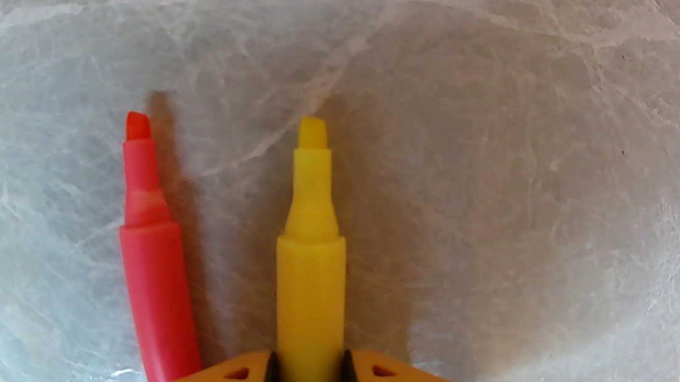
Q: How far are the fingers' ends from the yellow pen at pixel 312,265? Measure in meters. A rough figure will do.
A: approx. 0.03 meters
